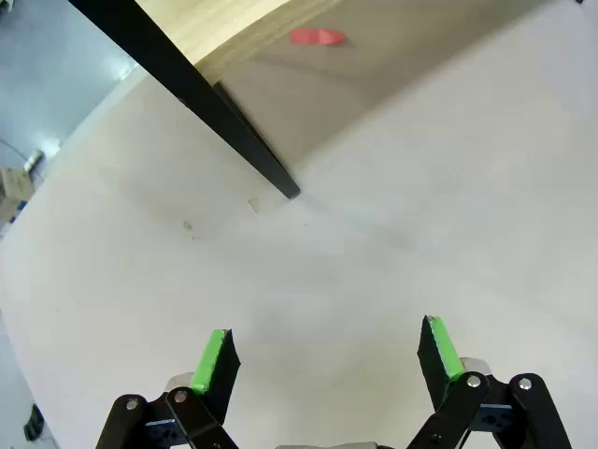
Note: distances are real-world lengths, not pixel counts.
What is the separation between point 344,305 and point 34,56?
228.8cm

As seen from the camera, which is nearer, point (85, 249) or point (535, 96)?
point (535, 96)

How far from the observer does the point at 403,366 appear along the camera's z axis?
22.3 centimetres

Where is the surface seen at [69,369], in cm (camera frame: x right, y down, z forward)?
(-24.2, 14.8, 27.7)

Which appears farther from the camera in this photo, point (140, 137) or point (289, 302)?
point (140, 137)

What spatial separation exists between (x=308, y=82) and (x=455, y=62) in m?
0.130

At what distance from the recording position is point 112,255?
0.922 ft

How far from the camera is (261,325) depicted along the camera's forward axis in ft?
0.809

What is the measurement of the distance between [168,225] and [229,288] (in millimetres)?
77

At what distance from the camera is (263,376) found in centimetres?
24.1

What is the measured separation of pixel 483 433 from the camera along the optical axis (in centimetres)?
20.2

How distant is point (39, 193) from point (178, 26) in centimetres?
34.2

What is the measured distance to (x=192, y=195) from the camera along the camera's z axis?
272mm

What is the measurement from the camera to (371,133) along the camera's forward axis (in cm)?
25.1

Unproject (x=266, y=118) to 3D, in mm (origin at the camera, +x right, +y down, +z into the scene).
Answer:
(-27, -92, 270)

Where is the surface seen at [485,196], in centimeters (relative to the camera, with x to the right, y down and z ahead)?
(14.0, -2.5, 22.8)

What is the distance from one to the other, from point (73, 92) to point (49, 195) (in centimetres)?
160.3

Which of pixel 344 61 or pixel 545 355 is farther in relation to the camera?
pixel 344 61

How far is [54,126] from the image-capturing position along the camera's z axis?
4.860 feet

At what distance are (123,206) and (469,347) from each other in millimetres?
314

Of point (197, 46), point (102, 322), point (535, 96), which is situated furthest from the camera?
point (102, 322)

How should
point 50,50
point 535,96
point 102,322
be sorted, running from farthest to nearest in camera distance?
point 50,50
point 102,322
point 535,96

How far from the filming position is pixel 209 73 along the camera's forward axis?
10.5 cm
